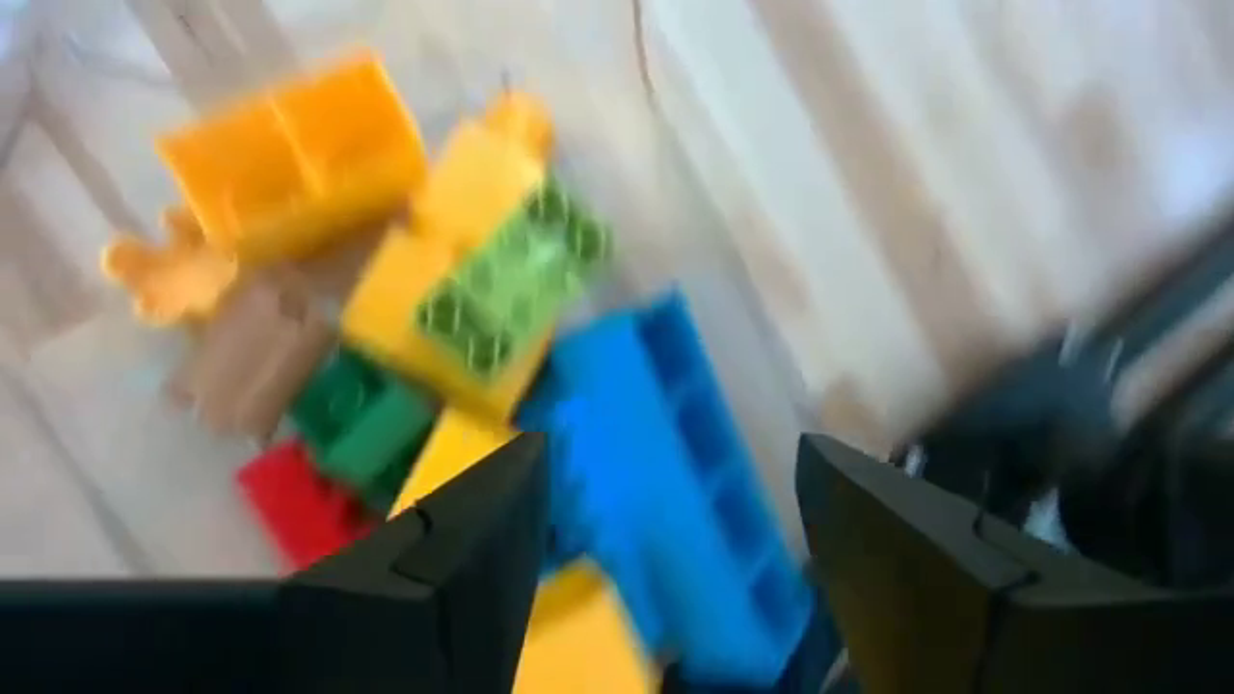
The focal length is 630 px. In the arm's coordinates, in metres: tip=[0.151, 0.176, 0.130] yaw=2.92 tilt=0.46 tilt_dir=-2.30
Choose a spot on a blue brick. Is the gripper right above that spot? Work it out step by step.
Blue brick: pixel (662, 507)
Where the gripper would land: (579, 419)
Offset right in the picture ≈ 0.027 m
Offset up in the picture ≈ -0.028 m
Picture right, in the arm's axes = (cos(yaw), sin(yaw)) = (cos(2.92), sin(2.92)) = (-0.976, 0.220)
Picture up, in the arm's axes = (-sin(yaw), cos(yaw)) = (-0.220, -0.976)
Move = offset right * picture right + offset up * picture up = 0.027 * (-0.976, 0.220) + (-0.028) * (-0.220, -0.976) = (-0.020, 0.033) m
New position = tip + move = (0.151, 0.176) + (-0.020, 0.033) = (0.131, 0.209) m
Length of the move = sqrt((-0.020)^2 + 0.033^2) = 0.039 m
Lined up (within 0.02 m)? 0.039 >= 0.02, so no
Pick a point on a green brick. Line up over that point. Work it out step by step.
Green brick: pixel (494, 305)
Where the gripper would land: (579, 419)
Offset right in the picture ≈ -0.028 m
Offset up in the picture ≈ 0.036 m
Picture right, in the arm's axes = (cos(yaw), sin(yaw)) = (cos(2.92), sin(2.92)) = (-0.976, 0.220)
Picture up, in the arm's axes = (-sin(yaw), cos(yaw)) = (-0.220, -0.976)
Move = offset right * picture right + offset up * picture up = -0.028 * (-0.976, 0.220) + 0.036 * (-0.220, -0.976) = (0.019, -0.041) m
New position = tip + move = (0.151, 0.176) + (0.019, -0.041) = (0.170, 0.135) m
Length of the move = sqrt(0.019^2 + (-0.041)^2) = 0.045 m
Lined up before moving (within 0.02 m)? 0.045 >= 0.02, so no
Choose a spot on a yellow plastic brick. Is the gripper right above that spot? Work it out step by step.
Yellow plastic brick: pixel (297, 164)
Where the gripper would land: (579, 419)
Offset right in the picture ≈ -0.083 m
Offset up in the picture ≈ 0.074 m
Picture right, in the arm's axes = (cos(yaw), sin(yaw)) = (cos(2.92), sin(2.92)) = (-0.976, 0.220)
Picture up, in the arm's axes = (-sin(yaw), cos(yaw)) = (-0.220, -0.976)
Move = offset right * picture right + offset up * picture up = -0.083 * (-0.976, 0.220) + 0.074 * (-0.220, -0.976) = (0.065, -0.090) m
New position = tip + move = (0.151, 0.176) + (0.065, -0.090) = (0.216, 0.086) m
Length of the move = sqrt(0.065^2 + (-0.090)^2) = 0.111 m
Lined up (within 0.02 m)? 0.111 >= 0.02, so no
